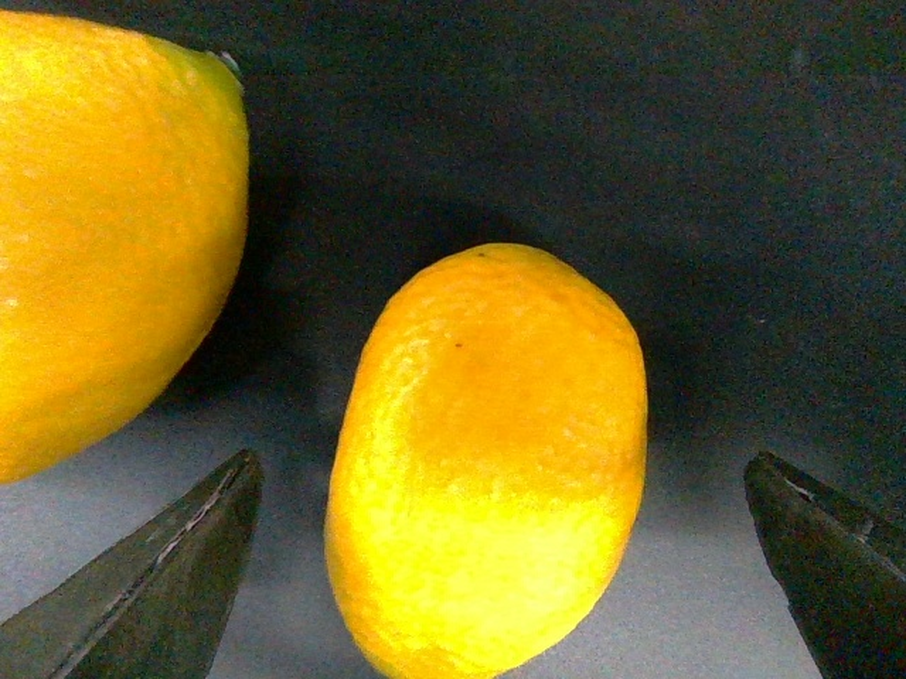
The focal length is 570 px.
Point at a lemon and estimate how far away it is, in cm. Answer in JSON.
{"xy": [489, 459], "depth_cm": 8.3}
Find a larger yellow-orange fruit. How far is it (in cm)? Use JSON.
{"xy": [99, 241], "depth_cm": 7.9}
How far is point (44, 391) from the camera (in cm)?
7.8
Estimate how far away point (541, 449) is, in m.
0.083
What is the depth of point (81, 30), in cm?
8.5
